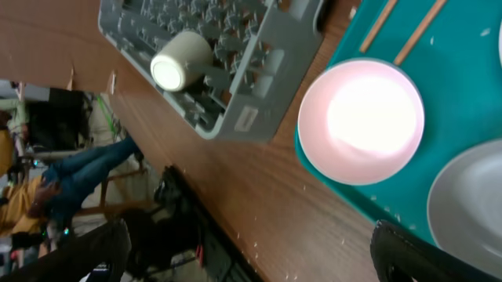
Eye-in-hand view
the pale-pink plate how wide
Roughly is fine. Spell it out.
One hundred eighteen millimetres.

